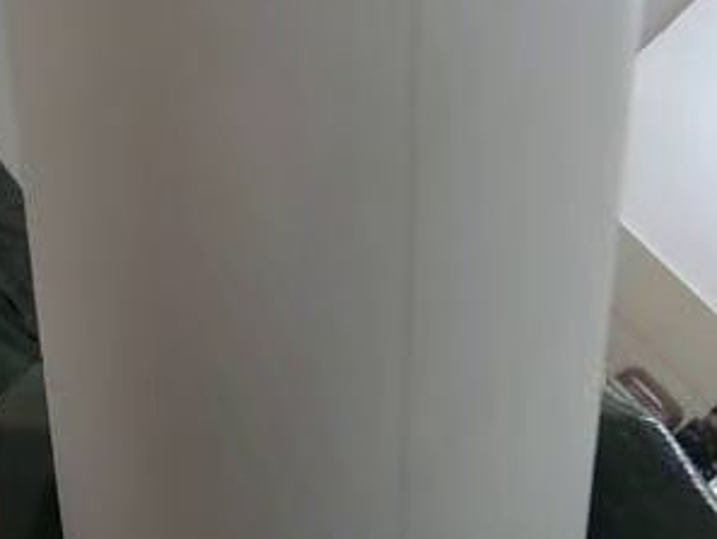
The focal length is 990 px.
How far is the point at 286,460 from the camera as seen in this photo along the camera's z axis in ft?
0.172

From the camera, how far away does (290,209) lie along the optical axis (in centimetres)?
5.3

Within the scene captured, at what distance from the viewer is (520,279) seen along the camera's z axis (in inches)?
2.20

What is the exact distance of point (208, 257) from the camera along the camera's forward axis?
0.052 metres

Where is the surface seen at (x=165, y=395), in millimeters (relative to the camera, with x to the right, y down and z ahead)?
(-10, 7, 53)

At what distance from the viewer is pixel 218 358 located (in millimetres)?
52

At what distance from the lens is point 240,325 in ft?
0.171

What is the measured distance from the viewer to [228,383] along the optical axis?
0.052 metres

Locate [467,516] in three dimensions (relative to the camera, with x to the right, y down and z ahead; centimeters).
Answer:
(0.6, 1.3, 5.5)

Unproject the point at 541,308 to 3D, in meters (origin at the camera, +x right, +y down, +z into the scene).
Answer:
(0.010, 0.002, 0.056)

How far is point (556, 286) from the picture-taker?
0.057 meters

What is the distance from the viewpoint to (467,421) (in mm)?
54
